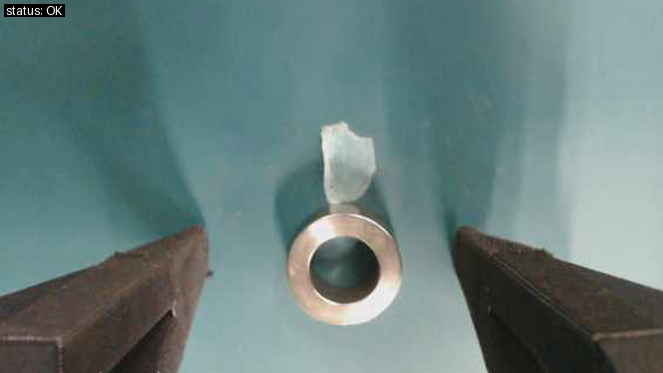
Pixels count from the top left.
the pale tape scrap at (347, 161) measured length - 16 millimetres.
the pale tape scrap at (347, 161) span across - 11 millimetres.
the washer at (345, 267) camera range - 158 millimetres.
